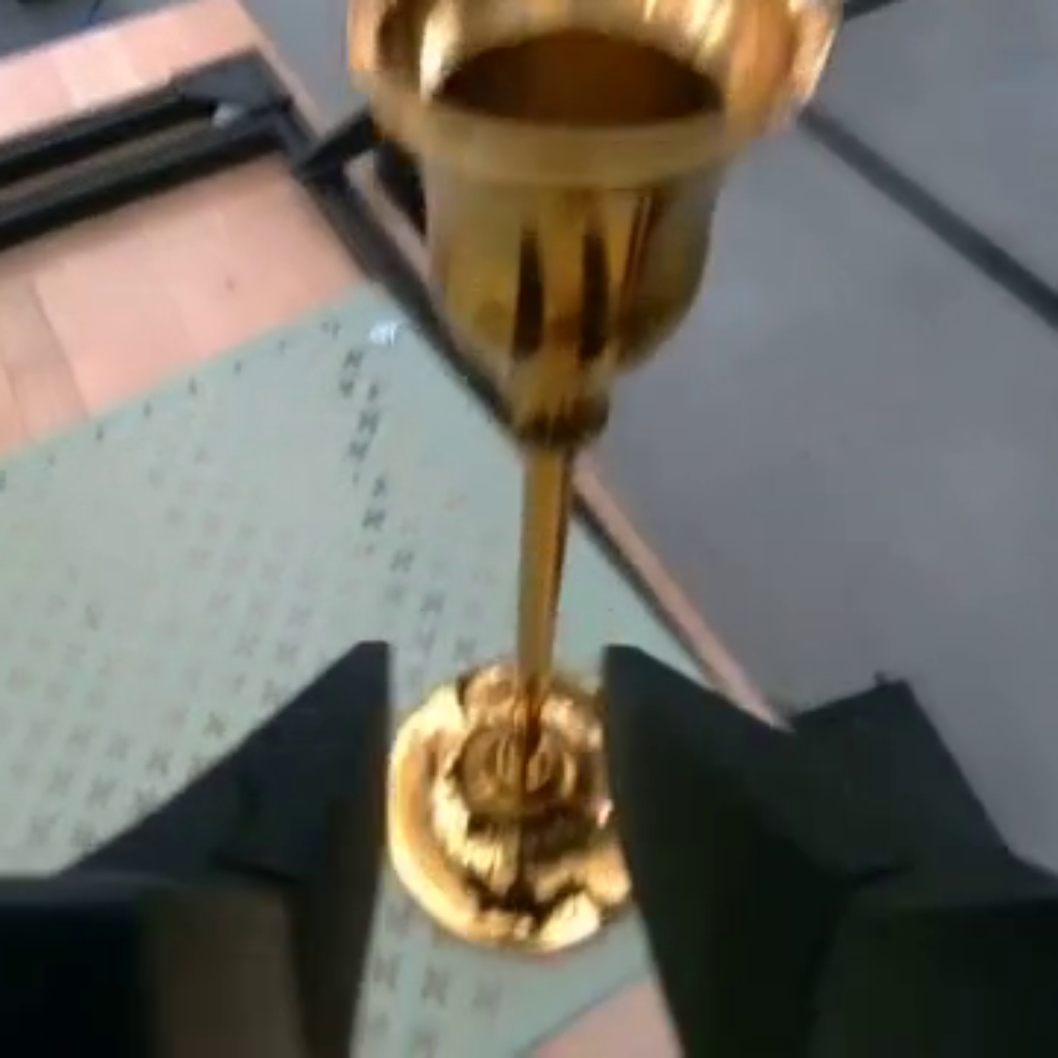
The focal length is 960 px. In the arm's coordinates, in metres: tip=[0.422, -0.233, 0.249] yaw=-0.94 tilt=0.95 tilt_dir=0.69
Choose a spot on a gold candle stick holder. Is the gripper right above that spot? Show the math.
Gold candle stick holder: at (650, 74)
Where the gripper would land: (509, 919)
Error right in the image ≈ 0.011 m
Error up in the image ≈ 0.017 m
Image right, in the arm's axes = (cos(yaw), sin(yaw)) = (cos(-0.94), sin(-0.94)) = (0.590, -0.808)
Image up, in the arm's axes = (-sin(yaw), cos(yaw)) = (0.808, 0.590)
Move = error right × image right + error up × image up = 0.011 × (0.590, -0.808) + 0.017 × (0.808, 0.590) = (0.020, 0.001) m
Target = tip + move = (0.422, -0.233) + (0.020, 0.001) = (0.442, -0.232) m
Distance to move = √(0.020² + 0.001²) = 0.02002 m
Lined up (within 0.02 m)? 0.02002 ≥ 0.02, so no
